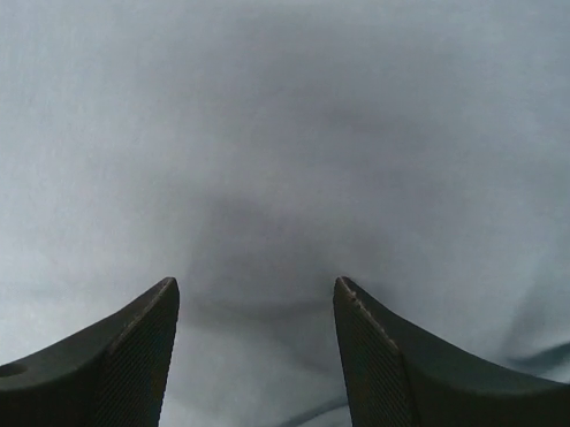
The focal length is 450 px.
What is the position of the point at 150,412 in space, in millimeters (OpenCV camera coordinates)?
(-34, 50, 109)

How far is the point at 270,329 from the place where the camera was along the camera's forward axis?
0.534ft

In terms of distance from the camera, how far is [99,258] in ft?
0.56

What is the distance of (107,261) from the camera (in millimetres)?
170

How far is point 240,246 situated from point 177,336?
0.152 feet

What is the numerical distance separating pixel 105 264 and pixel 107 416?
0.328ft

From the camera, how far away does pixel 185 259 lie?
0.16 m

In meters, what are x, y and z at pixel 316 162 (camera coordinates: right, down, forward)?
(0.010, -0.016, 0.146)

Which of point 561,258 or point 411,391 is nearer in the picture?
point 411,391

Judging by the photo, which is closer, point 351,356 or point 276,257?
point 351,356

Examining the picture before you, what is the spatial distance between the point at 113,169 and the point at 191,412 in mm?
101

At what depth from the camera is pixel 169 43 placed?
0.481ft

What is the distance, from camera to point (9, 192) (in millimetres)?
172

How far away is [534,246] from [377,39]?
7.8 centimetres

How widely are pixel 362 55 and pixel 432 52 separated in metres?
0.02

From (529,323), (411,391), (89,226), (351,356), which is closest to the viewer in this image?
(411,391)

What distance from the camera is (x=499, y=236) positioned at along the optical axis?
0.460 feet

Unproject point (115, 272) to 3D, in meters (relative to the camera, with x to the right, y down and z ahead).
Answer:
(-0.065, 0.023, 0.170)

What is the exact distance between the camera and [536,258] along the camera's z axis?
0.457ft

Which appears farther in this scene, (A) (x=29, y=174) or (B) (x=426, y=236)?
(A) (x=29, y=174)

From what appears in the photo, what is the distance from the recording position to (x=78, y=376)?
68 mm

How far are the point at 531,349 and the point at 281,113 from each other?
0.11m

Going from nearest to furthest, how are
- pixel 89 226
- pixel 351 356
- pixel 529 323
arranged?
pixel 351 356, pixel 529 323, pixel 89 226
